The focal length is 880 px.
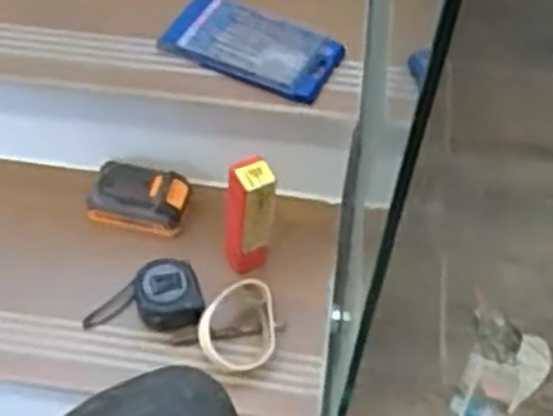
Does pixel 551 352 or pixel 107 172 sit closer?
pixel 107 172

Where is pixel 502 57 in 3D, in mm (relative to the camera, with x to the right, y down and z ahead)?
(404, -271, 1599)

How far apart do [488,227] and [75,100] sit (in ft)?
2.220

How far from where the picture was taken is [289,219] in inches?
43.23

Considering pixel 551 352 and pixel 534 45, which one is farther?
pixel 534 45

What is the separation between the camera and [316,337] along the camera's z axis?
0.983 meters

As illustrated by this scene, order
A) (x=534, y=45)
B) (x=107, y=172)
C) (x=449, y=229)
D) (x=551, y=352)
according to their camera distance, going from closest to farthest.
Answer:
(x=107, y=172), (x=551, y=352), (x=449, y=229), (x=534, y=45)

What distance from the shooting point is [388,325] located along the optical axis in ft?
3.986

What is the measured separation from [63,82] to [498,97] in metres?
0.873

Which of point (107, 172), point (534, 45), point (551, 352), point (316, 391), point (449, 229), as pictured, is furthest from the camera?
point (534, 45)

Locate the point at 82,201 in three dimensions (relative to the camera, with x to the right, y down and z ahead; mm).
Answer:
(-236, -8, 1058)

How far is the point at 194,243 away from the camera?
101.6cm

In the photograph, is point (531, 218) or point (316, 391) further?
point (531, 218)

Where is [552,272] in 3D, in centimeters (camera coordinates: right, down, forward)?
(39.9, 9.4, 129.4)

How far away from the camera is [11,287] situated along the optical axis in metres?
1.000

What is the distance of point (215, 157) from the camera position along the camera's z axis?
104.5 centimetres

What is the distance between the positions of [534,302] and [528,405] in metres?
0.165

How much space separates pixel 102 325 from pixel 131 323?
0.106 ft

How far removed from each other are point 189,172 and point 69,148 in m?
0.151

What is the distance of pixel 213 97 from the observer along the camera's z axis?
3.116 ft

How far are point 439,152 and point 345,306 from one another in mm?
491

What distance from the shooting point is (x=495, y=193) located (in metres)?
1.406

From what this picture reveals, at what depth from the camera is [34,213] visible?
1053 mm
